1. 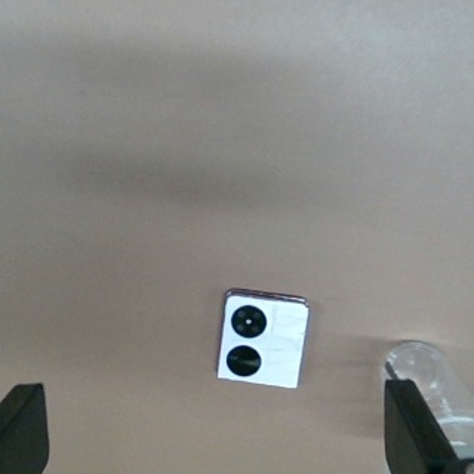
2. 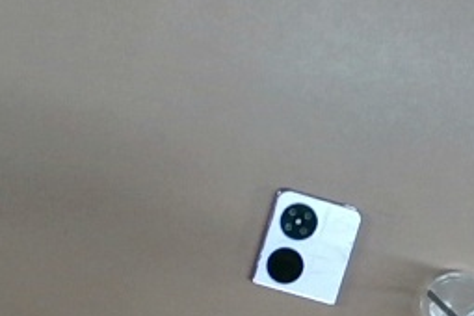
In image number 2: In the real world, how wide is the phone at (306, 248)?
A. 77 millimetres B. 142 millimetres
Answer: A.
